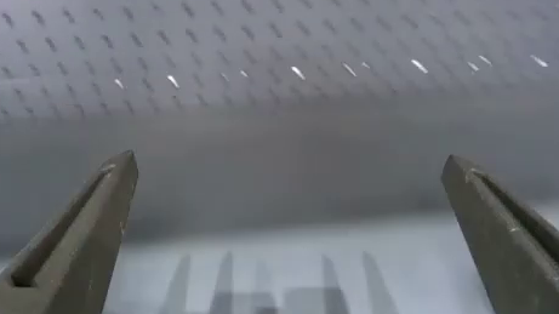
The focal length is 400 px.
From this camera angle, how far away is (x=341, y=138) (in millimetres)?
398

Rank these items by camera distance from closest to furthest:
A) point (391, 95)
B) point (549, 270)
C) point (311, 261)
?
point (549, 270)
point (311, 261)
point (391, 95)

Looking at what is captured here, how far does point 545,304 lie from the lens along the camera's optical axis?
8.6 cm

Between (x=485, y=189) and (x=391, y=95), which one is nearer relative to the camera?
(x=485, y=189)

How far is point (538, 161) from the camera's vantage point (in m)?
0.377

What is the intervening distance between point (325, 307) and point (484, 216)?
0.196 meters

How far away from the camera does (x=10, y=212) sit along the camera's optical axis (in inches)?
13.20

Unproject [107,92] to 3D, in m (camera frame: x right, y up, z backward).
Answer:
(-0.169, 0.063, -0.389)

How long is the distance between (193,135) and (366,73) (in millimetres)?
183

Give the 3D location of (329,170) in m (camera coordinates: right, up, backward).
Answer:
(0.045, -0.013, -0.371)

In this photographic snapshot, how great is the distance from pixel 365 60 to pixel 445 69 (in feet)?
0.289

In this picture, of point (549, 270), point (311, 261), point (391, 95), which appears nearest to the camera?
point (549, 270)

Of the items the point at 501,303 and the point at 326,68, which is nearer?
the point at 501,303

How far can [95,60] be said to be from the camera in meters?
0.368

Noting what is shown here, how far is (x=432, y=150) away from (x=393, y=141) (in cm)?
3.7

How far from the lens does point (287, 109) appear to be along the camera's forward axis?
1.372 feet

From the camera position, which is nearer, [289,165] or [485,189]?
[485,189]

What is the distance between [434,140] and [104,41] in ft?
1.058

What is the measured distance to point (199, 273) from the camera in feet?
0.979

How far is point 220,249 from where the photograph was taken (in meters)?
0.313

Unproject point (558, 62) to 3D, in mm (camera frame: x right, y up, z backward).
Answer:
(289, 97, -434)

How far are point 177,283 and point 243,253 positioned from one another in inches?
2.13

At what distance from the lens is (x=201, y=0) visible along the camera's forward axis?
0.348 m
